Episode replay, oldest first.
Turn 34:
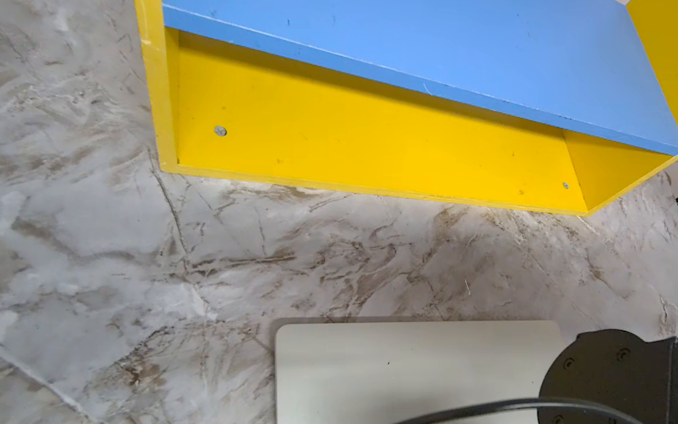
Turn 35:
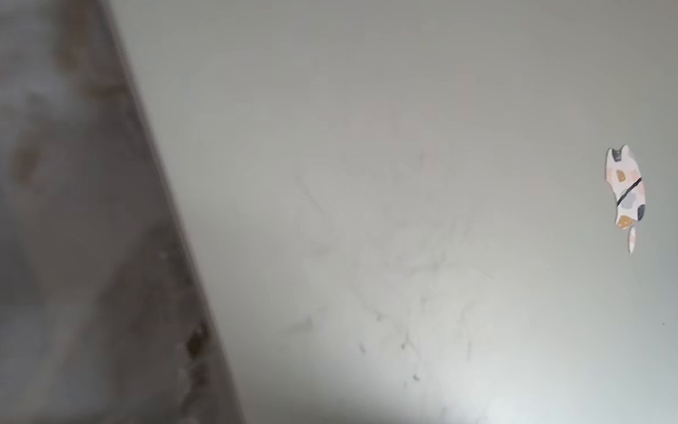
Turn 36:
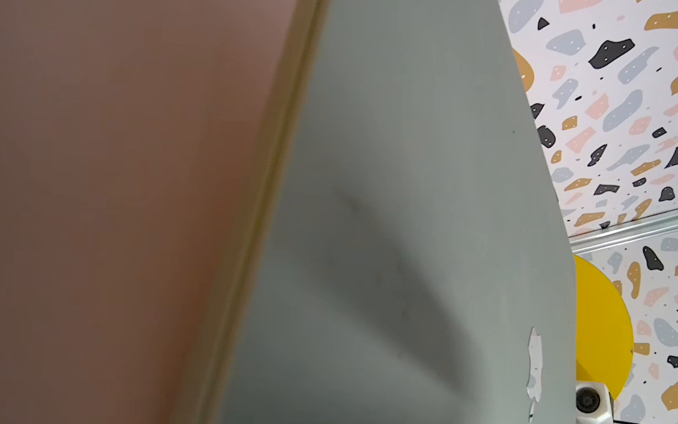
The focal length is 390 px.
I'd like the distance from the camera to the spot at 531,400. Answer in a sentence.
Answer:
The spot at 531,400 is at a depth of 0.15 meters.
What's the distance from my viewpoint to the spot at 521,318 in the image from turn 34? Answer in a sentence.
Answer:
The estimated depth of the spot at 521,318 in the image from turn 34 from the camera is 0.38 meters.
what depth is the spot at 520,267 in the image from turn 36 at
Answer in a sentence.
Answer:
The camera is separated from the spot at 520,267 in the image from turn 36 by 0.15 meters.
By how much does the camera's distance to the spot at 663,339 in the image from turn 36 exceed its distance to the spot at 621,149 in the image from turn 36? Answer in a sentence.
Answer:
Behind the spot at 621,149 in the image from turn 36, at a greater camera distance, sits the spot at 663,339 in the image from turn 36, by 0.09 meters.
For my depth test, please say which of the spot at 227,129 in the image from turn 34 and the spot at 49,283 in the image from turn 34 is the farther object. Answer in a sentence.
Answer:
Looking at the spot at 227,129 in the image from turn 34 and the spot at 49,283 in the image from turn 34, the one further back is the spot at 227,129 in the image from turn 34.
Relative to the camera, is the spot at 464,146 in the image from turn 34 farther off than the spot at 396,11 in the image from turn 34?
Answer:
yes
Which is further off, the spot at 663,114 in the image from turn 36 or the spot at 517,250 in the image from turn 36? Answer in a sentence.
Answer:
Between the spot at 663,114 in the image from turn 36 and the spot at 517,250 in the image from turn 36, the one lying at greater depth is the spot at 663,114 in the image from turn 36.
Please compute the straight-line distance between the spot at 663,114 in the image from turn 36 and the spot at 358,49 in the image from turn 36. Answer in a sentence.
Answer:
The 3D distance between the spot at 663,114 in the image from turn 36 and the spot at 358,49 in the image from turn 36 comes to 0.53 meters.
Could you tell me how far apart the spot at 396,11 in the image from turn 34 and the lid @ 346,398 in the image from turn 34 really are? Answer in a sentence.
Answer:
Taking depth into account, the spot at 396,11 in the image from turn 34 and the lid @ 346,398 in the image from turn 34 are 0.27 meters apart.
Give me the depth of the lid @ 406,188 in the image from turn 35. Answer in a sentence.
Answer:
The lid @ 406,188 in the image from turn 35 is at a depth of 0.08 meters.
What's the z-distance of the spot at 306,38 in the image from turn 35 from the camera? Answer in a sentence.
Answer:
The picture puts the spot at 306,38 in the image from turn 35 at a depth of 0.07 meters.
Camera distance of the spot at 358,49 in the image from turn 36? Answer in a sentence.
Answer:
The camera is separated from the spot at 358,49 in the image from turn 36 by 0.07 meters.
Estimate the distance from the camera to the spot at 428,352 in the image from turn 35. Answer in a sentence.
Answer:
The picture puts the spot at 428,352 in the image from turn 35 at a depth of 0.08 meters.
